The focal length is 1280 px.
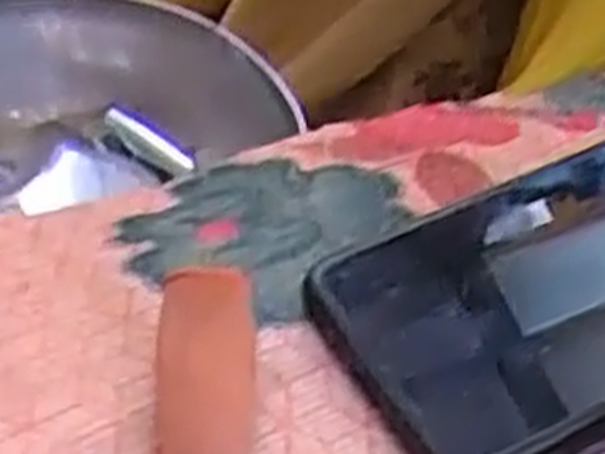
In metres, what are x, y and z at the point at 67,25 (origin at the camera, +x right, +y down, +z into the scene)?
(-0.084, -0.072, 0.465)

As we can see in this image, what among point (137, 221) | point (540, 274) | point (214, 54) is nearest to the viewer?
point (540, 274)

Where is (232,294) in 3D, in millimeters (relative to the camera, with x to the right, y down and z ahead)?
(-18, 17, 326)

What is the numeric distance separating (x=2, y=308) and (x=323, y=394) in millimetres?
90

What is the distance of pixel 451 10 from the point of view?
32.93 inches

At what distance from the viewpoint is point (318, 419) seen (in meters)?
0.327

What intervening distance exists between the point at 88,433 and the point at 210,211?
98mm

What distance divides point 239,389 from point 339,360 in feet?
0.094

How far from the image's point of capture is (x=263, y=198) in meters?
0.393

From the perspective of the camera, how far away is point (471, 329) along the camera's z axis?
13.22 inches

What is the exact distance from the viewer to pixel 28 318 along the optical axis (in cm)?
34.4

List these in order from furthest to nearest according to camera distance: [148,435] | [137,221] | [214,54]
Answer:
1. [214,54]
2. [137,221]
3. [148,435]

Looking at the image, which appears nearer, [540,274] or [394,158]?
[540,274]

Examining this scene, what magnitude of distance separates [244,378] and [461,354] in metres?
0.057

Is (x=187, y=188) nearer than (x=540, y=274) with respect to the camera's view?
No

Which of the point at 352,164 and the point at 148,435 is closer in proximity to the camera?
the point at 148,435

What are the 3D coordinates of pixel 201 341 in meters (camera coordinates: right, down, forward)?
(-0.025, 0.029, 0.323)

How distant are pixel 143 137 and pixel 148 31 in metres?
0.047

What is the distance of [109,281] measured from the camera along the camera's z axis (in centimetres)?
35.7

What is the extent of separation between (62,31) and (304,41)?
0.442 meters

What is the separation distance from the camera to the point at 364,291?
1.131 feet

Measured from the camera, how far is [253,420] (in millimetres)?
321

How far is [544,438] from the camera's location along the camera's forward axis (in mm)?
323
